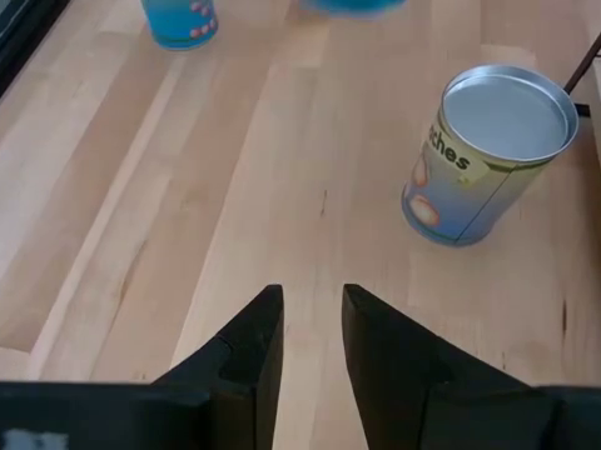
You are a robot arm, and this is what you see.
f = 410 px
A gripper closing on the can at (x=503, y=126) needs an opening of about sixty-three millimetres.
